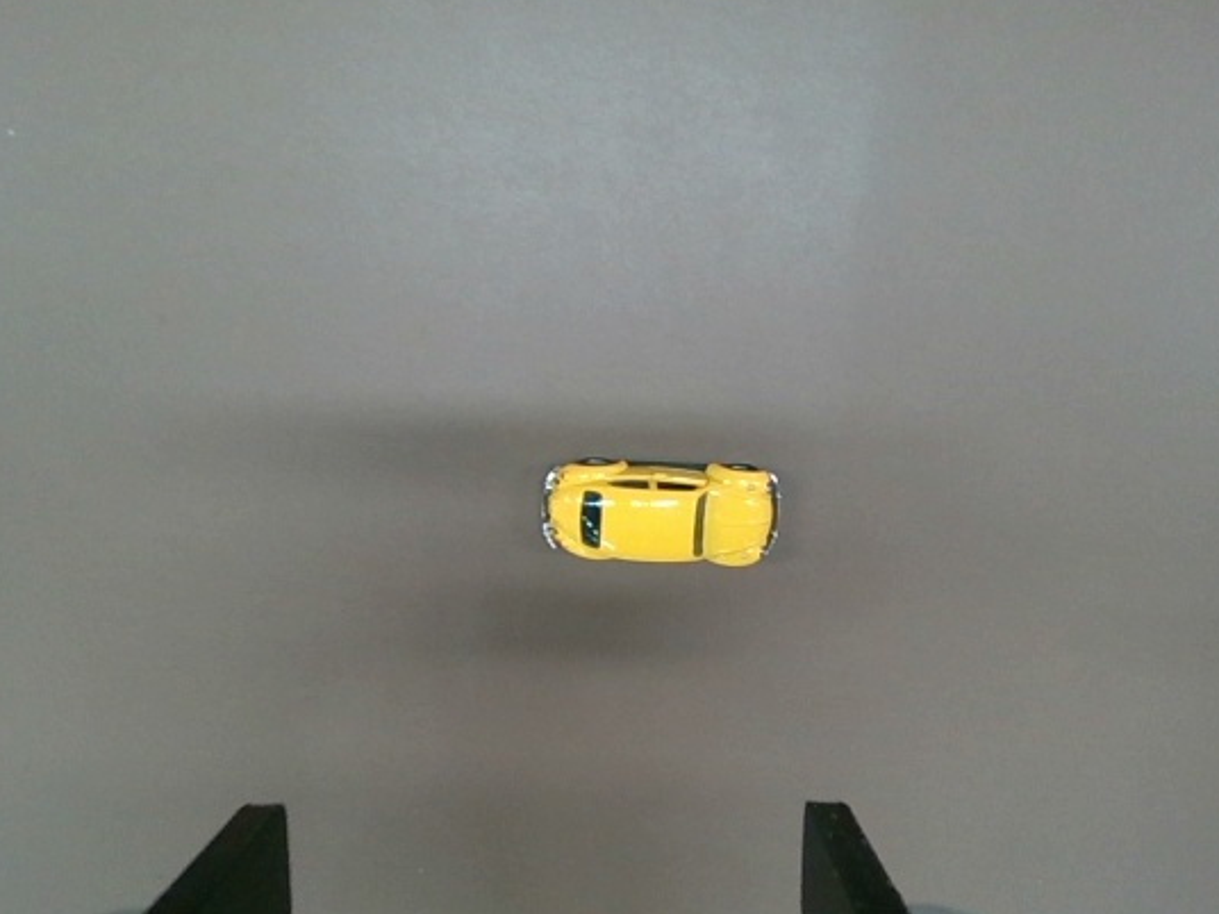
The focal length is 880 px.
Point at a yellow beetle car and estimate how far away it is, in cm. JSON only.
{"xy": [649, 512], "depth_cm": 39.7}
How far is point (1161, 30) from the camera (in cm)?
38.7
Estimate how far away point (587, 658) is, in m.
0.450
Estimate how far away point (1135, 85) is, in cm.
39.2
